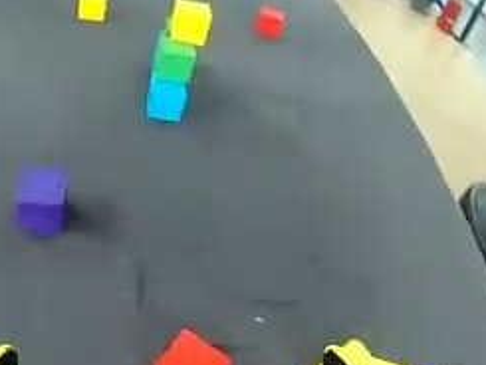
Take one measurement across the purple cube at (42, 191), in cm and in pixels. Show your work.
Physical size ~ 4.4 cm
Endpoints: (42, 167), (42, 235)
Size in pixels = 235 - 167 = 68 px
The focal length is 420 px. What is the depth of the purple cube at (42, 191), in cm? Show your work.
Distance from the camera = focal length * physical size / size in pixels = 420 * 4.4 / 68 = 27.2 cm
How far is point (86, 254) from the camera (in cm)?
26.3
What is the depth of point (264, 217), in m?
0.318
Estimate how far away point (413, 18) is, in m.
3.547
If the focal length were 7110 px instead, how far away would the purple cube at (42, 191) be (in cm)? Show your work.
Distance from the camera = focal length * physical size / size in pixels = 7110 * 4.4 / 68 = 460.1 cm
